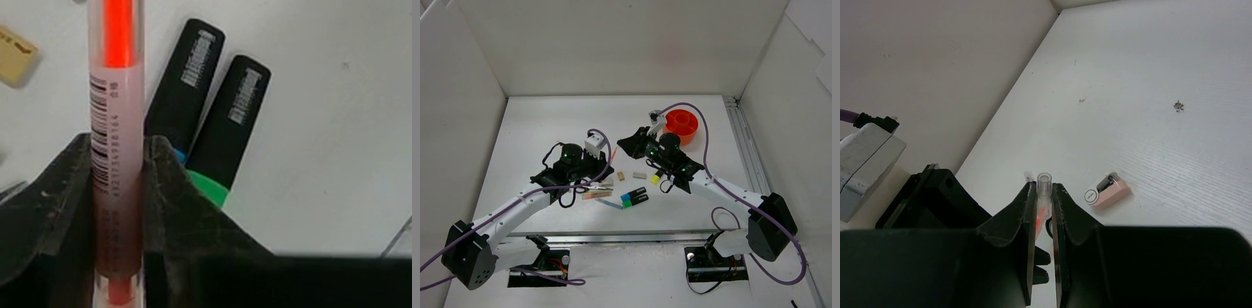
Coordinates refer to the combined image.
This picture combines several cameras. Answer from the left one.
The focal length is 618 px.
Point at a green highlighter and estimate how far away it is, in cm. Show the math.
Pixel: (228, 118)
Endpoints: (205, 120), (248, 138)
Size in the image = √((248 - 205)² + (138 - 120)²) = 47 px
Real size ≈ 2.5 cm
Distance = focal length × real size / size in the image = 618 × 2.5 / 47 = 32.9 cm
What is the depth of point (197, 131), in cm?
33.1
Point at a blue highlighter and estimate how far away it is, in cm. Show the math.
Pixel: (184, 84)
Endpoints: (163, 78), (207, 92)
Size in the image = √((207 - 163)² + (92 - 78)²) = 46 px
Real size ≈ 2.5 cm
Distance = focal length × real size / size in the image = 618 × 2.5 / 46 = 33.6 cm
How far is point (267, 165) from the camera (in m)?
0.342
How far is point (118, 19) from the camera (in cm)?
9.9
